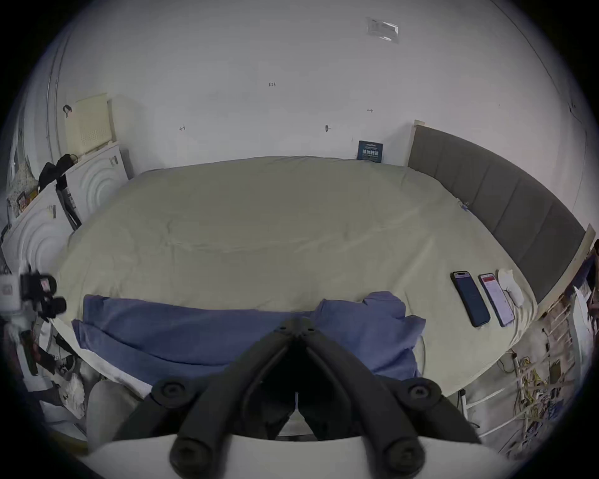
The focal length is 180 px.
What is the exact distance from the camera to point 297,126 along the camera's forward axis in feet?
3.178

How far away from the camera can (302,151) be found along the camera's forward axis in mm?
1072

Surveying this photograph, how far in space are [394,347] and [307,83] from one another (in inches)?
48.26

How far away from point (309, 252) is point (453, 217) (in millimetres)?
547

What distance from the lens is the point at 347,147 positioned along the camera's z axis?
1.057 meters

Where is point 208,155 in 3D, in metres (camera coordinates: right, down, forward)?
(-0.626, -0.581, 1.050)

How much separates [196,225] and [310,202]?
0.346 m

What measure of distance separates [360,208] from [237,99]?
0.997 meters

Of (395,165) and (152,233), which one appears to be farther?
(395,165)

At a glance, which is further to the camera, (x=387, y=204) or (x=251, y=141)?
(x=251, y=141)

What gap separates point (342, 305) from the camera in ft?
0.797

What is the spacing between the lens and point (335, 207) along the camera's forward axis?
0.528 meters

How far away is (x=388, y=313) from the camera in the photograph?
0.772ft

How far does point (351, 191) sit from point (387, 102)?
32.42 inches

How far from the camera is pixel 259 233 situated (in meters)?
0.426

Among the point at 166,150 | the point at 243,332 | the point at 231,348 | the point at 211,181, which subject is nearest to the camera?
the point at 231,348

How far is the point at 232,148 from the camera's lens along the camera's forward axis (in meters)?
1.032

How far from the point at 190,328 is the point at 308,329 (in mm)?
246

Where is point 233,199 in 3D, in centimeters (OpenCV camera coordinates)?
(-22.2, -13.5, 56.3)

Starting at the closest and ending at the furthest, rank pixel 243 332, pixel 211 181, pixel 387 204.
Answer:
pixel 243 332 → pixel 387 204 → pixel 211 181

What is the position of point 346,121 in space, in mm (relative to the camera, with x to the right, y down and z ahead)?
(294, -742, 945)

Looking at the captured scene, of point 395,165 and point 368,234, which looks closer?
point 368,234

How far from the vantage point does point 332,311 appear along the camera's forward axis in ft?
0.774
